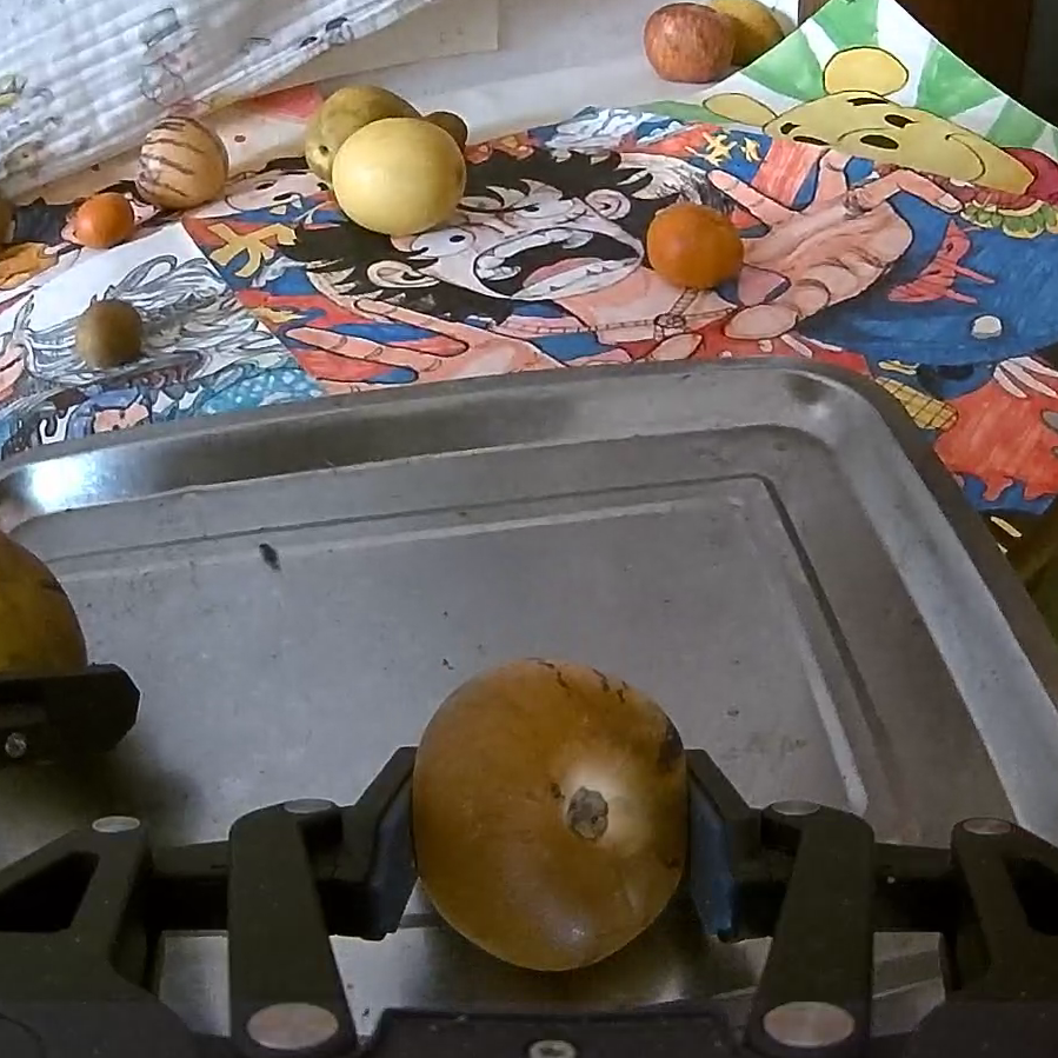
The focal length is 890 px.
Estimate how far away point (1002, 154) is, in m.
0.446
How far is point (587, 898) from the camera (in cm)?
11.4
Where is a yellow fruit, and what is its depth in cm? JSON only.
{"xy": [396, 171], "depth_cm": 35.1}
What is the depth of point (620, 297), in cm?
33.0
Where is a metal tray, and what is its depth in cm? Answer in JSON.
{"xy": [742, 538], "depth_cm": 22.8}
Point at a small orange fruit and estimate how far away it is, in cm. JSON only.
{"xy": [696, 246], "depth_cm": 31.8}
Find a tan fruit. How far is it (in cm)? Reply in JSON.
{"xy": [552, 771], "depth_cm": 11.7}
